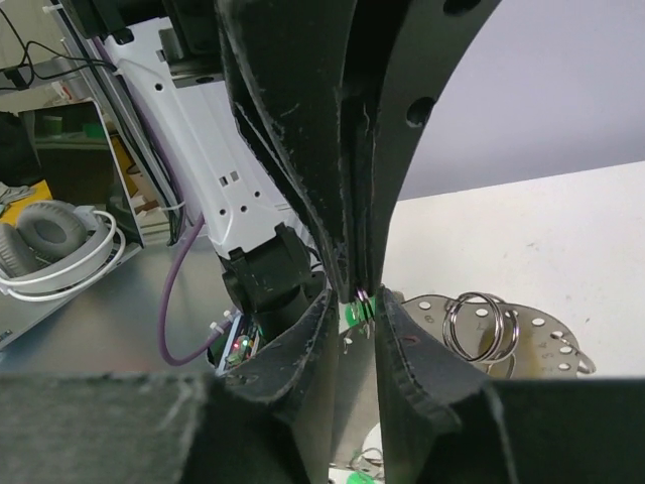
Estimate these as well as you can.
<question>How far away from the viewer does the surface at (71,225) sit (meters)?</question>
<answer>The camera is 0.753 meters from the surface at (71,225).</answer>
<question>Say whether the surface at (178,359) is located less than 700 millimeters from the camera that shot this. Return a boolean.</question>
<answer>true</answer>
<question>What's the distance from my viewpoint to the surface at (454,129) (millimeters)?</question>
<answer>It's 663 millimeters away.</answer>
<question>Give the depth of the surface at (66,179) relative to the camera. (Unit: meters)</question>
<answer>Approximately 0.793 meters.</answer>
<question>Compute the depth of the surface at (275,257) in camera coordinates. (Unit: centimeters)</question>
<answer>It's roughly 43.2 centimeters from the lens.</answer>
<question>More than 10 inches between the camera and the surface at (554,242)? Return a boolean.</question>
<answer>true</answer>
